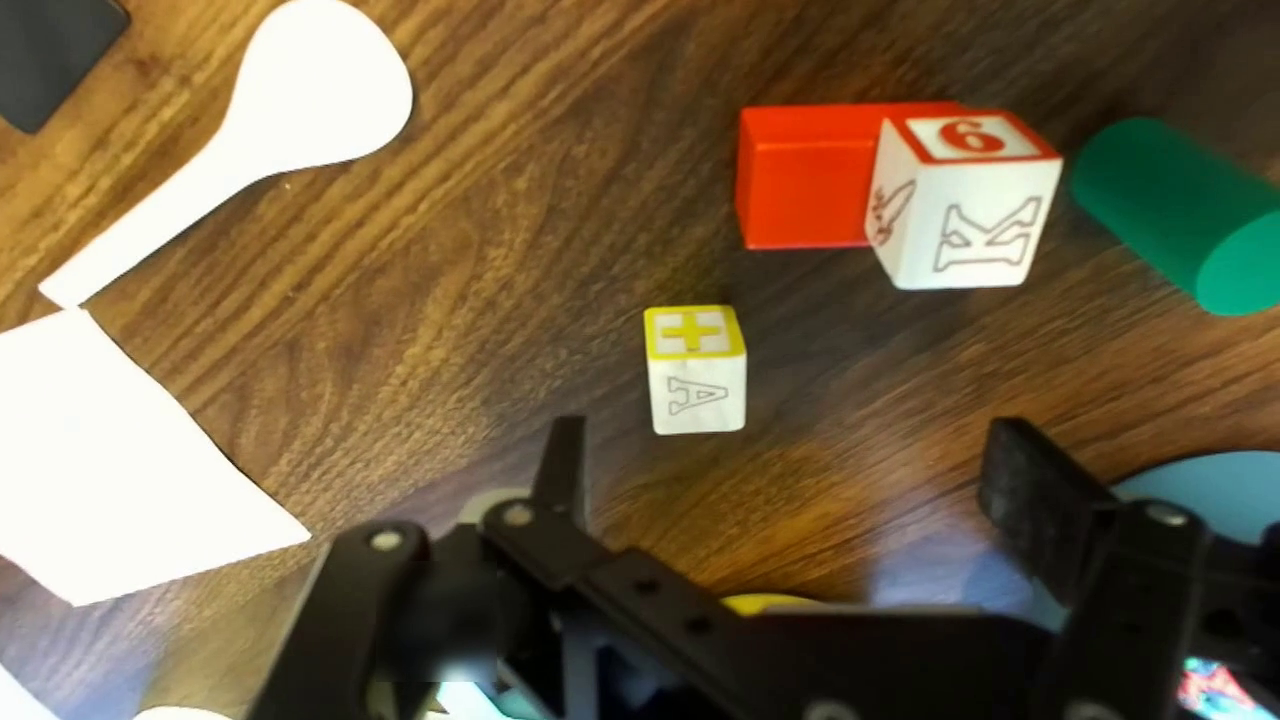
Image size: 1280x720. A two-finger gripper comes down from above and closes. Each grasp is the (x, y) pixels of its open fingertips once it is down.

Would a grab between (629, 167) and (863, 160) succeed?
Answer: No

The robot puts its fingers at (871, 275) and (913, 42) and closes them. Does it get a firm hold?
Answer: Yes

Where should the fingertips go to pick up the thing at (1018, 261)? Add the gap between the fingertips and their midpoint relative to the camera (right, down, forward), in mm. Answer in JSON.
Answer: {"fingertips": [[855, 262], [889, 61]], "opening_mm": 52, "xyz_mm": [56, -48, 181]}

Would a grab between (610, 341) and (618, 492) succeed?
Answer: No

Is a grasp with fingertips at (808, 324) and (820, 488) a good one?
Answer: No

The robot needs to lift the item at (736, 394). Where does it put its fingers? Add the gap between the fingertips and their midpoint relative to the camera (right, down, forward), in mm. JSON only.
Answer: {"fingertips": [[614, 356], [770, 349]], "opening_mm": 52, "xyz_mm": [15, -3, 243]}

